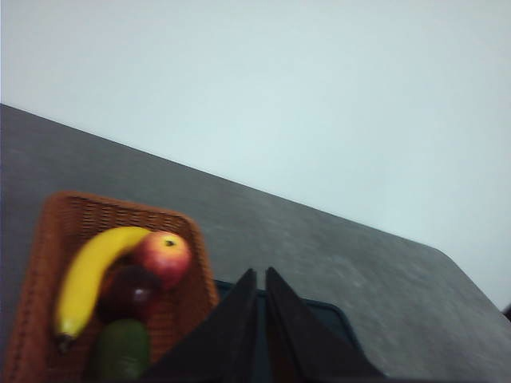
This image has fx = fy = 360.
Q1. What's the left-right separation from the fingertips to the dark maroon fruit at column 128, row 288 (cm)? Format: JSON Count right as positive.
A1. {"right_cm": -14.1}

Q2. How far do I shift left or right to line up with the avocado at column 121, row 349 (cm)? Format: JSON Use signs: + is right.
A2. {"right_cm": -12.5}

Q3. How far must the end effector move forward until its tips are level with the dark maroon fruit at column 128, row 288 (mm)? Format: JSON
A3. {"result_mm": 218}

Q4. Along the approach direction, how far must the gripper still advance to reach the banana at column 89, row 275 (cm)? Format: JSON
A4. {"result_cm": 23.0}

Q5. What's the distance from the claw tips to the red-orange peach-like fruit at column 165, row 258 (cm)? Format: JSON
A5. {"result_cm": 33.6}

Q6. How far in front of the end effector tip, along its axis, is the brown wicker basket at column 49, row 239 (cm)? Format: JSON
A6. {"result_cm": 24.4}

